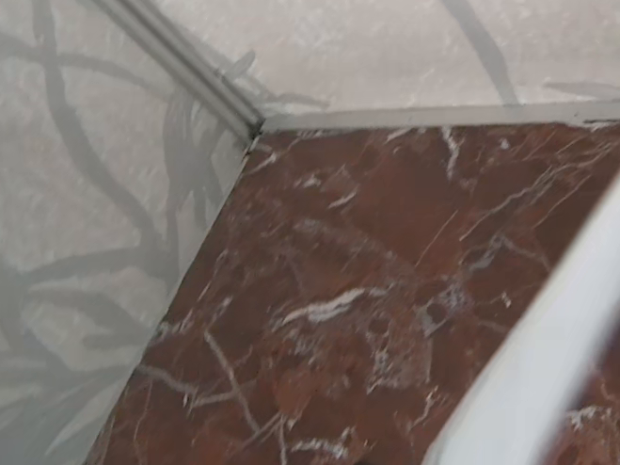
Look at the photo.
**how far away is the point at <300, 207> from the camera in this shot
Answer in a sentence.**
The depth of the point at <300, 207> is 0.678 m.

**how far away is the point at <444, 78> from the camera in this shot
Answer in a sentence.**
The depth of the point at <444, 78> is 0.603 m.

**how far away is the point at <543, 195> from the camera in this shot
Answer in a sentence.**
The depth of the point at <543, 195> is 0.487 m.

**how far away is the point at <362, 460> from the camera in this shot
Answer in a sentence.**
The depth of the point at <362, 460> is 0.484 m.

